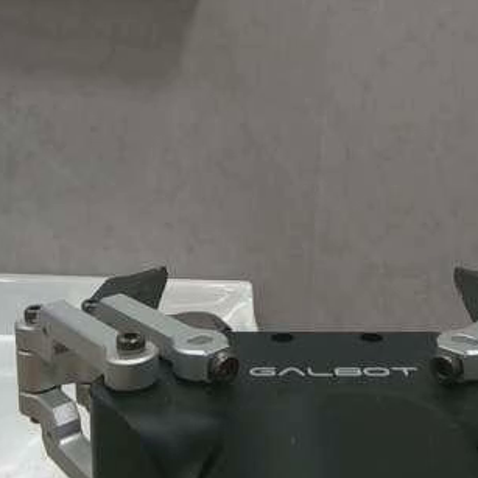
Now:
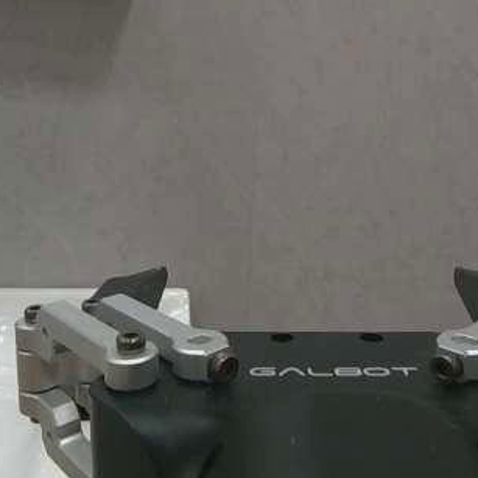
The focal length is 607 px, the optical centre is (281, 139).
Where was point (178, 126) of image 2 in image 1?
[243, 122]
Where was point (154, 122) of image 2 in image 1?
[220, 117]
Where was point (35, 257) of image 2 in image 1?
[105, 247]
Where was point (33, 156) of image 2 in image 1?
[105, 150]
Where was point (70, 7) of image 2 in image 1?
[141, 4]
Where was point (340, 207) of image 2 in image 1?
[402, 204]
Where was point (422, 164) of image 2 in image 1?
out of view
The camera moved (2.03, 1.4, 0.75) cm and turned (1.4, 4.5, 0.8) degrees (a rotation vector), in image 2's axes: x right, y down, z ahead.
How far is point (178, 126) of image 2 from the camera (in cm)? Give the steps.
Same point in image 1: (243, 122)
Lens distortion: small
Without the rotation = (243, 122) rotated by (-1.4, -4.5, -0.8) degrees = (195, 138)
Shift in x = 195 − 178 = 17 px
Pixels from centre = 195 − 281 = -86 px
Depth = (focal length × move right − pixels from centre × move ahead) ÷ shift = (607 × 2.03 − (-86) × 0.75) ÷ 17 = (1232.21 − (-64.5)) ÷ 17 = 1296.71 ÷ 17 = 76.3 cm
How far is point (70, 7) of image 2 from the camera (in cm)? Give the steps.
Same point in image 1: (141, 4)
Lens distortion: small
Without the rotation = (141, 4) rotated by (-1.4, -4.5, -0.8) degrees = (89, 19)
Shift in x = 89 − 70 = 19 px
Pixels from centre = 89 − 281 = -192 px
Depth = (focal length × move right − pixels from centre × move ahead) ÷ shift = (607 × 2.03 − (-192) × 0.75) ÷ 19 = (1232.21 − (-144)) ÷ 19 = 1376.21 ÷ 19 = 72.4 cm
